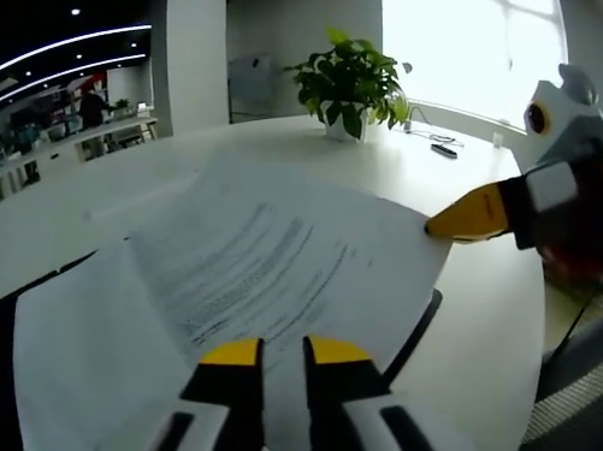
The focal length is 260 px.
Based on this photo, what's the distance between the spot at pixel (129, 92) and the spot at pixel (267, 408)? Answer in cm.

713.4

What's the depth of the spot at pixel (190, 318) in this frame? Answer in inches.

6.8

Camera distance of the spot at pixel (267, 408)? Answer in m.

0.120

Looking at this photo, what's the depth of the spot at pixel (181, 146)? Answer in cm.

72.8

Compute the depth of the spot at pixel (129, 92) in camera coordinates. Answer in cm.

464.6

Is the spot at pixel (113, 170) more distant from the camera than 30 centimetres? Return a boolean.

true

